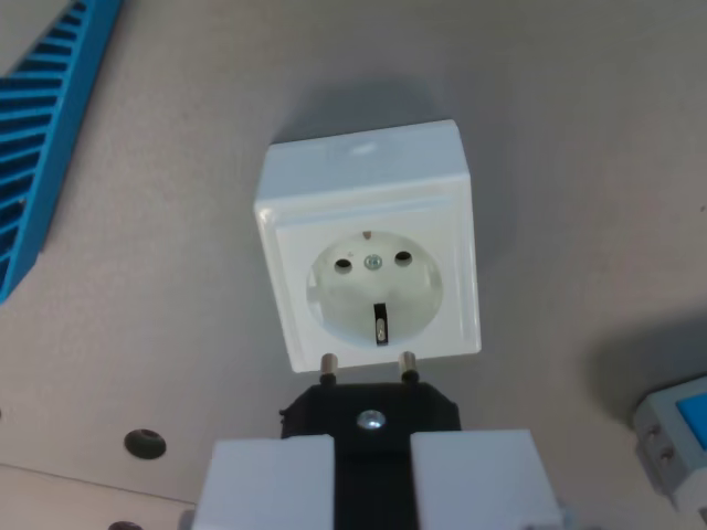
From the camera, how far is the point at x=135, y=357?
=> 271 mm
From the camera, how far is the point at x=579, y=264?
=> 248 mm
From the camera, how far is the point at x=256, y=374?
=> 274 mm
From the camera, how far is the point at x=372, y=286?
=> 215 mm
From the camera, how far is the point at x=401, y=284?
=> 212 mm
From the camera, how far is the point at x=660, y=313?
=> 258 mm
